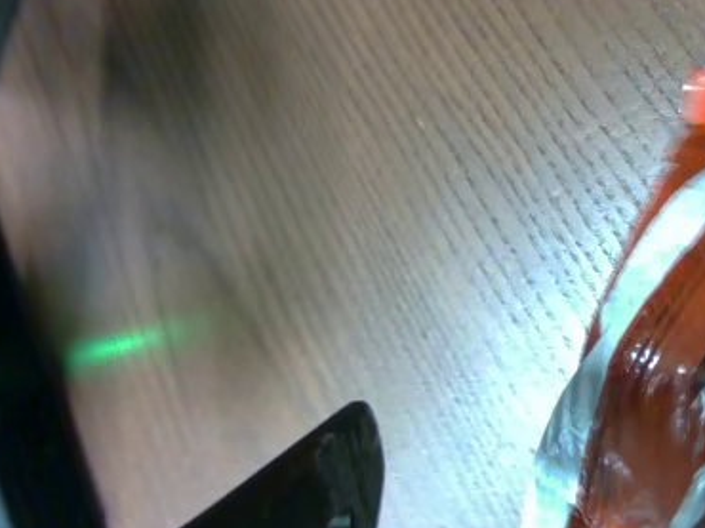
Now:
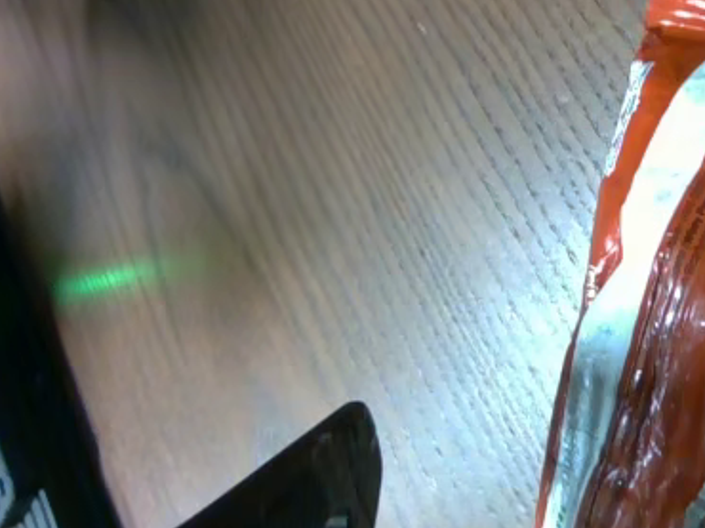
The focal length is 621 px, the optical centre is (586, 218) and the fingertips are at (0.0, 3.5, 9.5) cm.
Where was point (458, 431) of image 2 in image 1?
[462, 511]
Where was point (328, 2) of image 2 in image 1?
[331, 95]
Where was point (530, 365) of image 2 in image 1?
[530, 447]
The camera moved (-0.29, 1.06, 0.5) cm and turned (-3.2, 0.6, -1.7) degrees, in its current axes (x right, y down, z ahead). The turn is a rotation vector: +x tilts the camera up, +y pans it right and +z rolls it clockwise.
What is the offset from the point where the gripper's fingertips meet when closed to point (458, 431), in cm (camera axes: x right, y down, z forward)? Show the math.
In image 1: (462, 511)
Lens distortion: small
Corrected for the turn = (462, 511) rotated by (3.2, -0.6, 1.7) degrees = (450, 466)
Disparity in y = 466 - 431 = 35 px
Pixels from centre = 466 - 218 = 248 px
Depth = (focal length * move down - pixels from centre * move ahead) / disparity = (621 * 1.06 - 248 * 0.5) / 35 = (658.26 - 124) / 35 = 534.26 / 35 = 15.3 cm
Right of the camera = (x - centre x) * depth / focal length = (458 - 586) * 15.3 / 621 = -3.2 cm
Down from the camera = (y - centre y) * depth / focal length = (431 - 218) * 15.3 / 621 = 5.2 cm
From the fingertips = (right, down, depth) - fingertips = (-3.2, 5.2, 15.3) - (0.0, 3.5, 9.5) = (-3.2, 1.7, 5.8) cm
If I closed now, would that point be between the fingertips? no
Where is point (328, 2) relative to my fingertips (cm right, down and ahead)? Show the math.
In image 1: (331, 95)
Lens distortion: small
Corrected for the turn = (331, 95) rotated by (3.2, -0.6, 1.7) degrees = (324, 50)
Disparity in y = 50 - 2 = 48 px
Pixels from centre = 50 - 218 = -168 px
Depth = (focal length * move down - pixels from centre * move ahead) / disparity = (621 * 1.06 - (-168) * 0.5) / 48 = (658.26 - (-84)) / 48 = 742.26 / 48 = 15.5 cm
Right of the camera = (x - centre x) * depth / focal length = (328 - 586) * 15.5 / 621 = -6.4 cm
Down from the camera = (y - centre y) * depth / focal length = (2 - 218) * 15.5 / 621 = -5.4 cm
From the fingertips = (right, down, depth) - fingertips = (-6.4, -5.4, 15.5) - (0.0, 3.5, 9.5) = (-6.4, -8.9, 6.0) cm
If I closed now, would that point be between the fingertips? no
